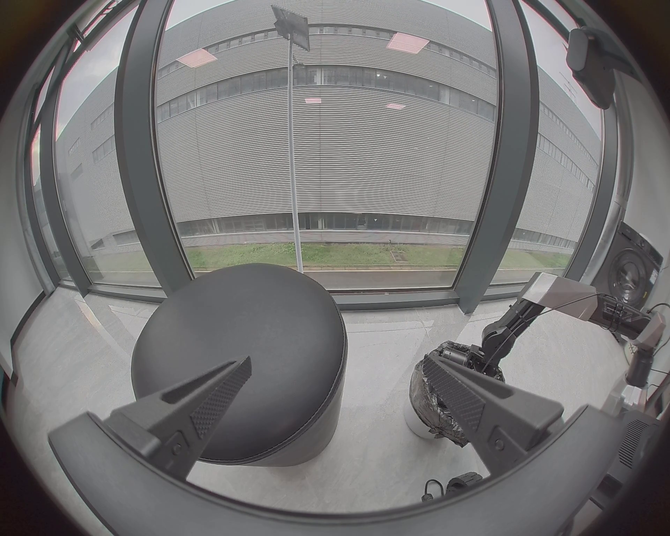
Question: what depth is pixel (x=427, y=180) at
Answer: 59.6 cm

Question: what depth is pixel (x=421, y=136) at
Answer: 50.7 cm

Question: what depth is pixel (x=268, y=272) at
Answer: 29.0 cm

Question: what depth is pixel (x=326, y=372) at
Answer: 16.8 cm

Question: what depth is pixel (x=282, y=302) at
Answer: 23.4 cm

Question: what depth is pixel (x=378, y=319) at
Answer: 78.2 cm

